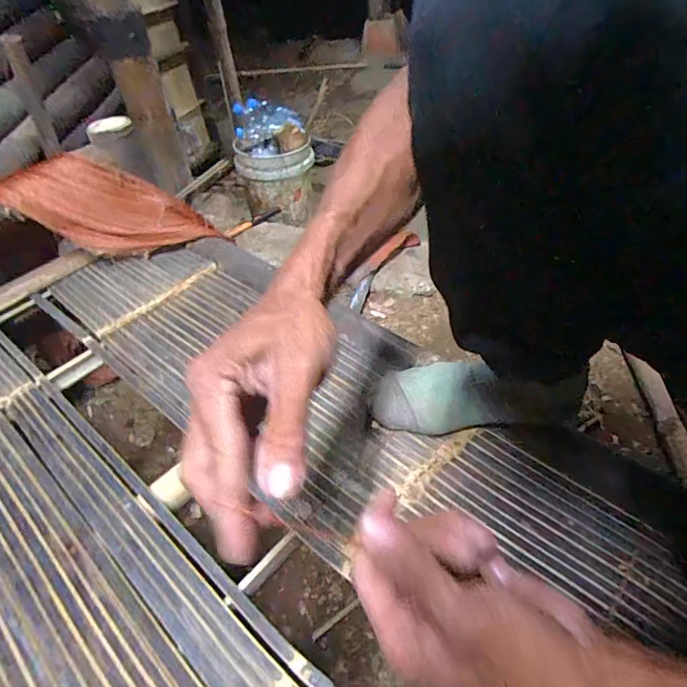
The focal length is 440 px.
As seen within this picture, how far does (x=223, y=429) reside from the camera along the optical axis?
227 mm

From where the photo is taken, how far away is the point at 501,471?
46.1 centimetres

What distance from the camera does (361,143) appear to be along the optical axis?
32.4cm

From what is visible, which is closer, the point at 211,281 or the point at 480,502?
the point at 480,502

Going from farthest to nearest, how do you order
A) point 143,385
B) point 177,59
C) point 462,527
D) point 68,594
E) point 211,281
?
point 177,59
point 211,281
point 143,385
point 68,594
point 462,527

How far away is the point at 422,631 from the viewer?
21.5 centimetres

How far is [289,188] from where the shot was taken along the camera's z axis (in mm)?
1670

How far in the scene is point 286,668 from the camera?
1.124ft

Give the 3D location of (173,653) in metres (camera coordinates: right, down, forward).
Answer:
(-0.135, 0.248, 0.352)

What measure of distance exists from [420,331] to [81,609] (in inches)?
33.18

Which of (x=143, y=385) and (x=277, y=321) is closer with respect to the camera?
(x=277, y=321)

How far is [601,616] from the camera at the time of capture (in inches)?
14.14

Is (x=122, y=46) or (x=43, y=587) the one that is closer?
(x=43, y=587)

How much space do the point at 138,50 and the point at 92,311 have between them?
985mm

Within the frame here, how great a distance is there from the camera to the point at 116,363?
600mm

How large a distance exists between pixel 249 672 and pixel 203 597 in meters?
0.07

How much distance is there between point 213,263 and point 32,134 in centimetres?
69.8

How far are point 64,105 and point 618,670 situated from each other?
1.53 m

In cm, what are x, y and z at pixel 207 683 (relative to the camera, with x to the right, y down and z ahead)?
(-10.4, 26.0, 33.5)

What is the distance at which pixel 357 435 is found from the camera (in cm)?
49.4

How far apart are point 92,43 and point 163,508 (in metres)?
1.29

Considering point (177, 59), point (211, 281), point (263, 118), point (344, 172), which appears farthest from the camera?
point (177, 59)

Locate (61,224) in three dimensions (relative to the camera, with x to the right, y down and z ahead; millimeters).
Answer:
(-462, -196, 728)
